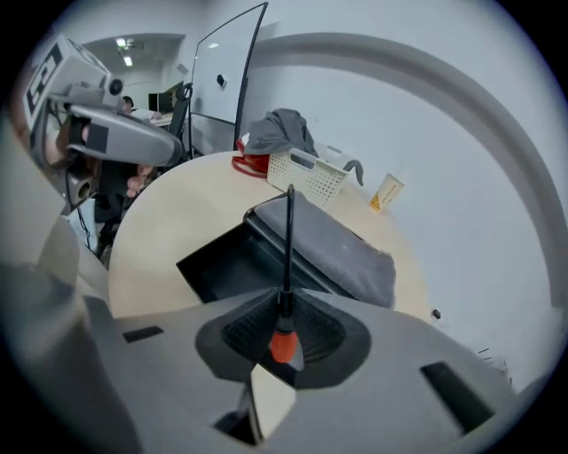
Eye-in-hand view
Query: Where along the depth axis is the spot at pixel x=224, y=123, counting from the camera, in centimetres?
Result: 122.6 centimetres
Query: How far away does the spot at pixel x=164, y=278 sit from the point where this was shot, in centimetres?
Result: 16.7 centimetres
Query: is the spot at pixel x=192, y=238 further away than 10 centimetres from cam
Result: yes
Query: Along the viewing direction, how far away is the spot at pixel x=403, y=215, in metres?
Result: 0.611 metres
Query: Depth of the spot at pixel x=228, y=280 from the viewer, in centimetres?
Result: 19.7 centimetres
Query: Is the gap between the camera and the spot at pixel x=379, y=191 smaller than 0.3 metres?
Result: no
